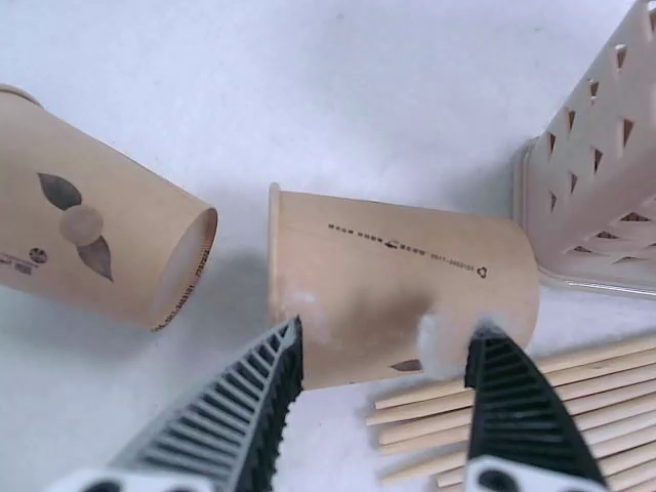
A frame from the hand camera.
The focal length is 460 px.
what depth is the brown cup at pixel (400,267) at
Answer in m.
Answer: The depth is 0.14m.
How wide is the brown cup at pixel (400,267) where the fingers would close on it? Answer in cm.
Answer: Somewhere near 5cm.
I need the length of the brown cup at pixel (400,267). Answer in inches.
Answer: around 3in
